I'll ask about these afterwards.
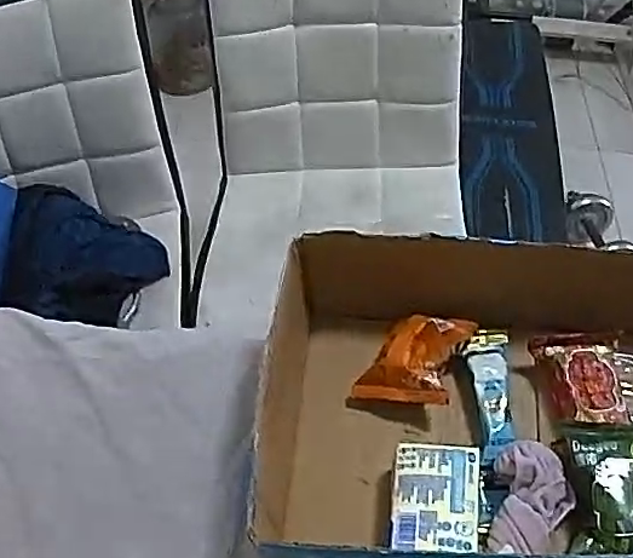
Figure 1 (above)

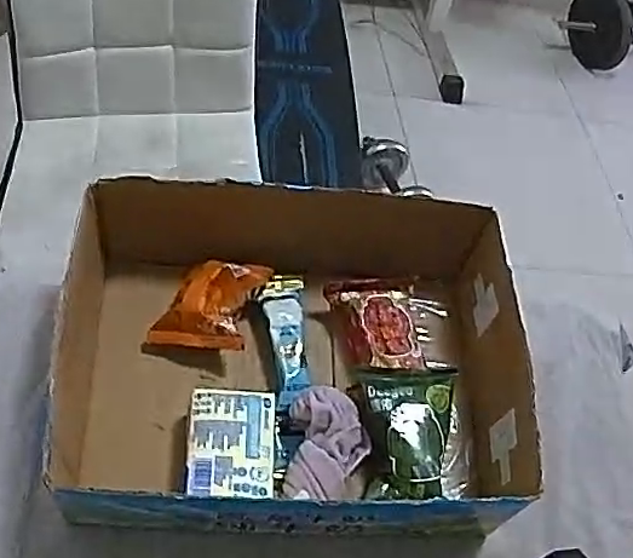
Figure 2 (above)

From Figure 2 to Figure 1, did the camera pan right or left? left
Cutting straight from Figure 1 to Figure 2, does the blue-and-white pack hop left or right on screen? left
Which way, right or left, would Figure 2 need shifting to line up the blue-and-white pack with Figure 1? right
